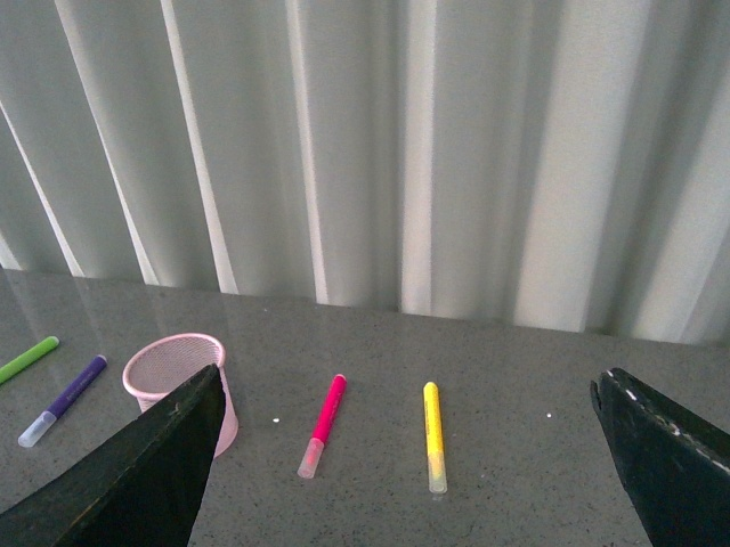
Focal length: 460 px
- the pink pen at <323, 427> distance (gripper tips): 393 mm.
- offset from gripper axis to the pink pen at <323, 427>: 52 mm to the left / 298 mm down.
